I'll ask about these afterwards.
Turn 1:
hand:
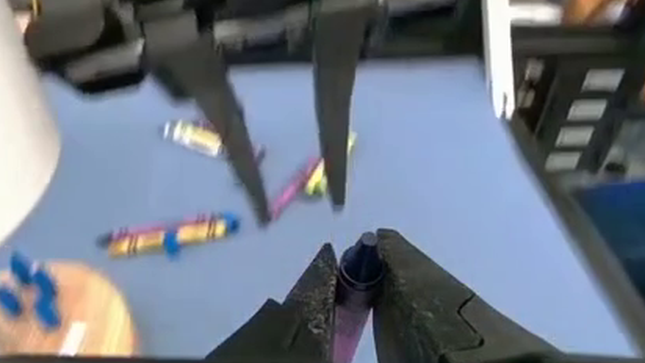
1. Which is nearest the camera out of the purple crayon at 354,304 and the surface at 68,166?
The purple crayon at 354,304.
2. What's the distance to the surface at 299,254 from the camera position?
Around 38.8 cm.
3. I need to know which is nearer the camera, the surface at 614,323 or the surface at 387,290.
The surface at 387,290.
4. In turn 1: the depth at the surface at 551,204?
Around 44.1 cm.
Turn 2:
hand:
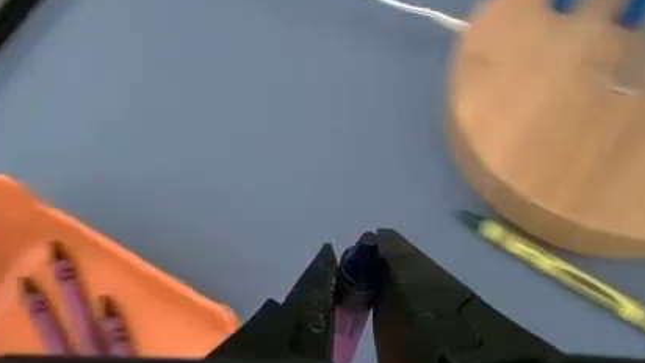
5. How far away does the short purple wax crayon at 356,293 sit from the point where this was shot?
Around 9.1 cm.
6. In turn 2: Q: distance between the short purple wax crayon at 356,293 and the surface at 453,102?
Around 16.0 cm.
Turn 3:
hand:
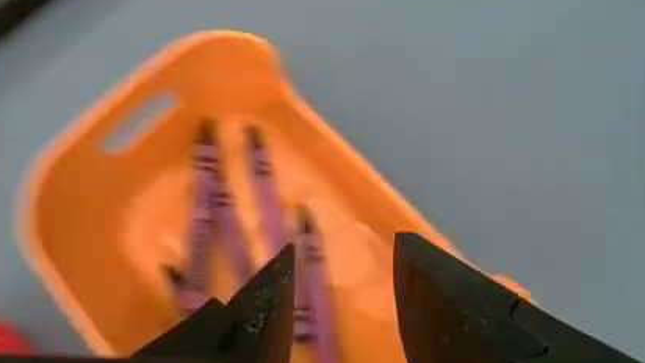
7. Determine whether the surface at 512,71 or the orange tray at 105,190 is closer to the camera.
The orange tray at 105,190.
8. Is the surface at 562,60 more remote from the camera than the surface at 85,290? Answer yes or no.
Yes.
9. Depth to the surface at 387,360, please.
Around 20.1 cm.
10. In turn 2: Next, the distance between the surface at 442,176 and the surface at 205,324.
Around 13.1 cm.
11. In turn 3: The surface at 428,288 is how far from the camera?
Around 8.4 cm.
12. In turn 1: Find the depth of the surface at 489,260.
Around 39.3 cm.
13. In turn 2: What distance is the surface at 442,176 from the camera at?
Around 25.0 cm.
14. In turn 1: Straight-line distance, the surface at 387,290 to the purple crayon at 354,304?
Around 1.6 cm.
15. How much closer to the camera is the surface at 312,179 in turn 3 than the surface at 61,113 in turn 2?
6.7 cm.
